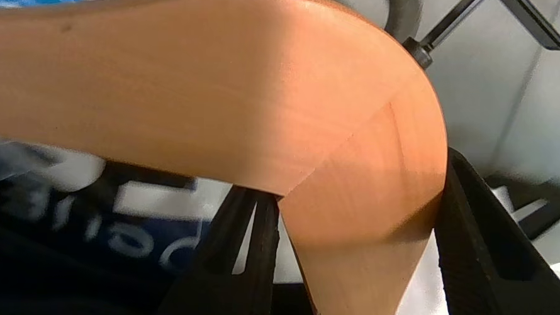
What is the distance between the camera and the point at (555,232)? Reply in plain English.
About 14.4 in from the camera.

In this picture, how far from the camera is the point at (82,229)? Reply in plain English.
The point at (82,229) sits about 7.1 in away.

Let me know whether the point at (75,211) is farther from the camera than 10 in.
No

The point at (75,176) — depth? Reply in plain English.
Looks like 6.4 in.

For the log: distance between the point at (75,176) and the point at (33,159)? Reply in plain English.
Around 0.6 in, point to point.

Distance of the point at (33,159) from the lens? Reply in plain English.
Looks like 6.3 in.

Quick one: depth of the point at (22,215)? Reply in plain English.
The depth is 7.0 in.

